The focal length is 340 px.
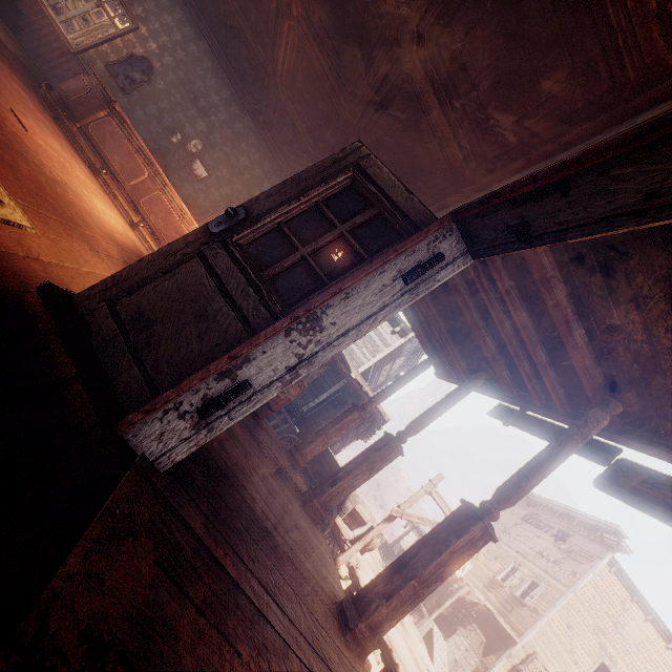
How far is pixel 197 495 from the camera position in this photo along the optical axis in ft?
6.48

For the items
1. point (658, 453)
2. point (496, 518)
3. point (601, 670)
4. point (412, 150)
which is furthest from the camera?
point (601, 670)

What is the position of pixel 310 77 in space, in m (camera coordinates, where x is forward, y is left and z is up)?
(5.79, 0.44, 4.46)

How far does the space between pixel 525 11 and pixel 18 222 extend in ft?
13.0

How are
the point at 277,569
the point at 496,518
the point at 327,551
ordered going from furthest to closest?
the point at 327,551
the point at 496,518
the point at 277,569

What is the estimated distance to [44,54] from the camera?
764 centimetres

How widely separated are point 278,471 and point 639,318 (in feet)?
14.6

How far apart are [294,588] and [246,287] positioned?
226 centimetres

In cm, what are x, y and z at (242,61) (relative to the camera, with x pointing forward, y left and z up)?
(785, 219, 641)

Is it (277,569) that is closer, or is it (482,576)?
(277,569)

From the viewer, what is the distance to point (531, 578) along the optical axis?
20.6 m

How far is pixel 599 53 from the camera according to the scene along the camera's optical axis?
2.43 meters

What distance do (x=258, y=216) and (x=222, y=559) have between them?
2028 mm

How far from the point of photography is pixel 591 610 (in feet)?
59.7

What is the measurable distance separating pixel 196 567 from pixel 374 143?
225 inches

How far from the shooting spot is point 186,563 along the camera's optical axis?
4.95 ft

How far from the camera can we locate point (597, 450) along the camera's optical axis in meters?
4.01

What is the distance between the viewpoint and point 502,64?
3027 mm

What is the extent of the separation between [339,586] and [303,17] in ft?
25.4

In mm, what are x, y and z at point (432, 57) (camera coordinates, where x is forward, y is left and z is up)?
(3586, -1025, 2975)

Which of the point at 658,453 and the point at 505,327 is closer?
the point at 658,453

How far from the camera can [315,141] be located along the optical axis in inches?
275

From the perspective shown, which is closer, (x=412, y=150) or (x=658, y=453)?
(x=658, y=453)
